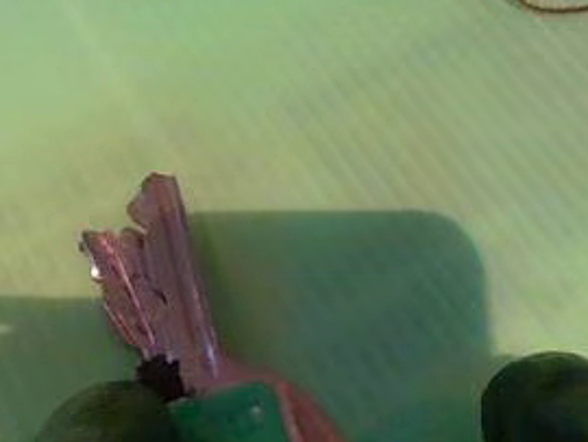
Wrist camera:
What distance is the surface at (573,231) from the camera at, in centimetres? 12.9 cm.
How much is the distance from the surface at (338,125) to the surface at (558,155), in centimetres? 3.3 cm.
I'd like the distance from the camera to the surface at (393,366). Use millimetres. 117 mm.
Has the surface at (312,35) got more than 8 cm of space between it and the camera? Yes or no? Yes.
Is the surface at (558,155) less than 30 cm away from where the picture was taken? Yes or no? Yes.
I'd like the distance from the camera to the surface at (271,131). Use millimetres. 138 mm.
